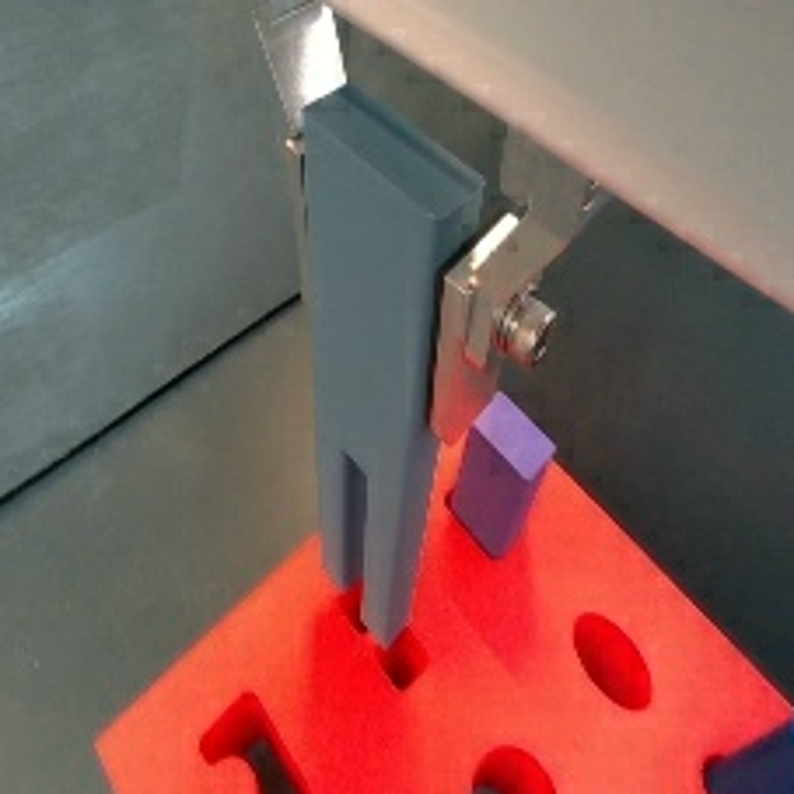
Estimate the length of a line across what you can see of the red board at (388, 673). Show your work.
Physical size ≈ 25.6 cm
Endpoints: (169, 673), (757, 673)
Apparent size = 757 − 169 = 588 px
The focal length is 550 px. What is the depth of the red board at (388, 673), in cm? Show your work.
Distance from the camera = focal length × physical size ÷ apparent size = 550 × 25.6 ÷ 588 = 23.9 cm
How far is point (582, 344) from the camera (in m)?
0.31
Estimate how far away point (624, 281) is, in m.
0.29
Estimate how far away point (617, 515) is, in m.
0.32
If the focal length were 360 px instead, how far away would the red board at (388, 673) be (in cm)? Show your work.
Distance from the camera = focal length × physical size ÷ apparent size = 360 × 25.6 ÷ 588 = 15.7 cm
